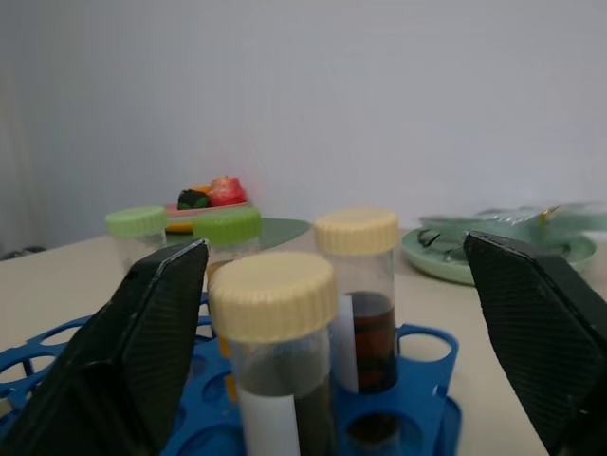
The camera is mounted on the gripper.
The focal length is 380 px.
pixel (488, 220) depth (from camera): 38 cm.
pixel (586, 375) distance from viewpoint: 6 cm.
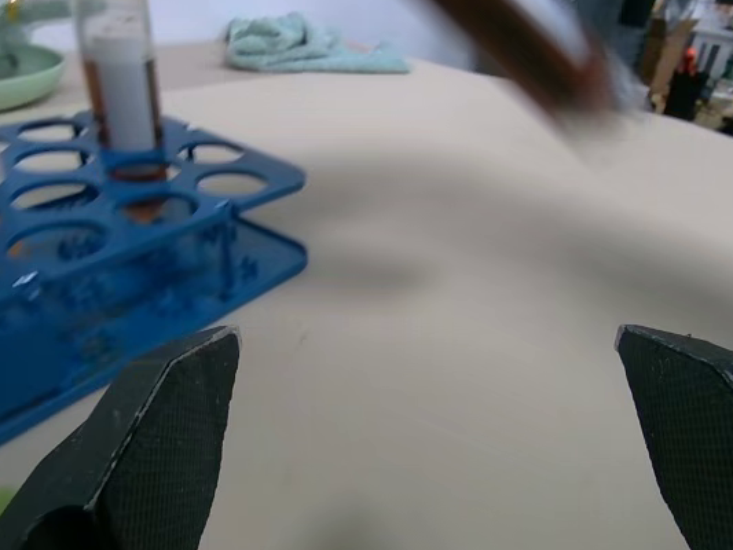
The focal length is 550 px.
pixel (201, 420) depth (from camera): 8 cm.
pixel (461, 418) distance from viewpoint: 17 cm.
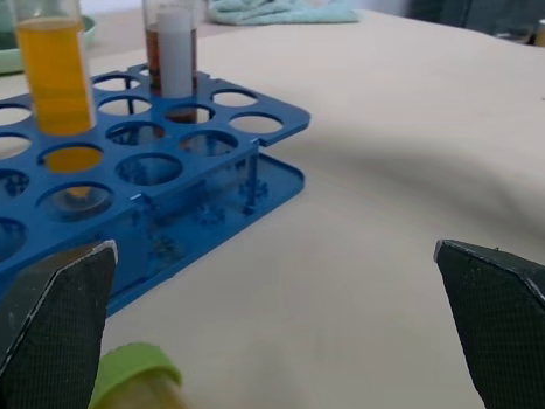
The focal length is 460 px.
pixel (28, 361) depth (from camera): 6 cm.
pixel (169, 161) distance from viewpoint: 20 cm.
